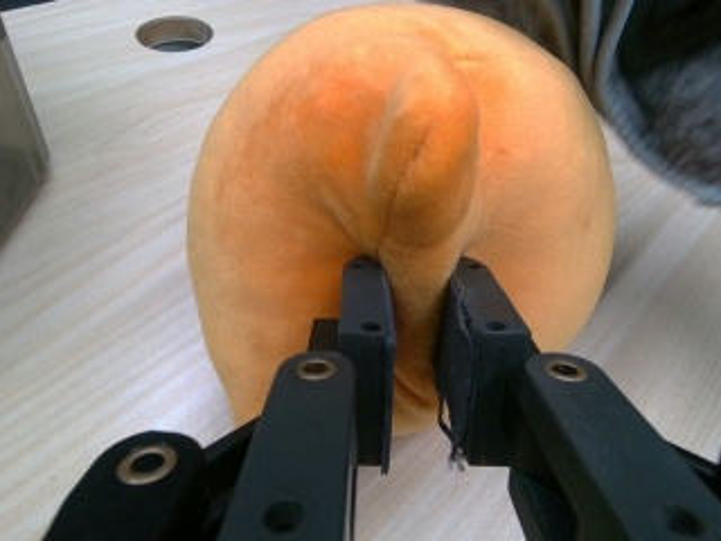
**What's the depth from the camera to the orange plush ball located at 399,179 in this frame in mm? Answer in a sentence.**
The camera depth at the orange plush ball located at 399,179 is 85 mm.

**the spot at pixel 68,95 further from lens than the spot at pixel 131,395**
yep

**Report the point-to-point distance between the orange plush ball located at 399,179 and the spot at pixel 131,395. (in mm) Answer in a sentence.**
The segment joining the orange plush ball located at 399,179 and the spot at pixel 131,395 has a length of 139 mm.

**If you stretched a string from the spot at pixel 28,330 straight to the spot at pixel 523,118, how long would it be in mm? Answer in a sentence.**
The vector from the spot at pixel 28,330 to the spot at pixel 523,118 has a length of 190 mm.

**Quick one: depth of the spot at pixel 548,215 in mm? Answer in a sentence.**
The spot at pixel 548,215 lies at roughly 102 mm from the camera.

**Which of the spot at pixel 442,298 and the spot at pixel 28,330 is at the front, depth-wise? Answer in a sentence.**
Of the spot at pixel 442,298 and the spot at pixel 28,330, the shallower in depth is the spot at pixel 442,298.

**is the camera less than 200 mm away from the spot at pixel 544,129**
yep

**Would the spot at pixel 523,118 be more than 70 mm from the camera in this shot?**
yep

